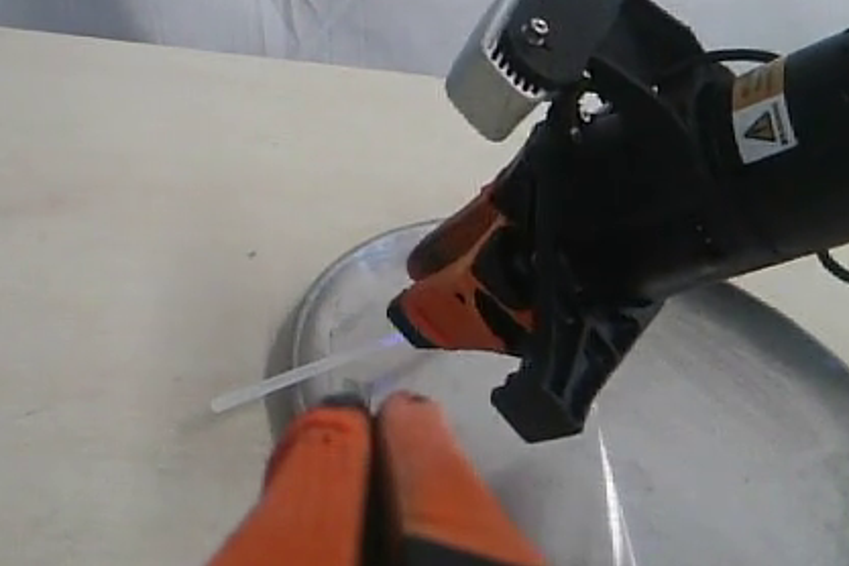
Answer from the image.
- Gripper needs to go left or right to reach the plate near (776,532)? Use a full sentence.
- To grasp the plate near (776,532), the jaws have to slide right.
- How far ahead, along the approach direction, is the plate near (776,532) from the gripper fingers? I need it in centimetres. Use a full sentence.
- In the gripper's forward direction, the gap from the tips to the plate near (776,532) measures 21.2 centimetres.
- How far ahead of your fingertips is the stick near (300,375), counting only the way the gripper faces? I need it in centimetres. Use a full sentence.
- The approach-axis offset between the TCP and the stick near (300,375) is 24.0 centimetres.
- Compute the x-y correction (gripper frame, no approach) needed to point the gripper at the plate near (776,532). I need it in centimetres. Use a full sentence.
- To line the gripper up with the plate near (776,532) in its own frame, it should move 15.3 centimetres right and 18.0 centimetres down.
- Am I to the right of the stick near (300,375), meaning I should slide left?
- Yes.
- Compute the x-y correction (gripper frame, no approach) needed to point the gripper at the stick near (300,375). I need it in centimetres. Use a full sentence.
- To line the gripper up with the stick near (300,375) in its own frame, it should move 2.8 centimetres left and 12.9 centimetres down.
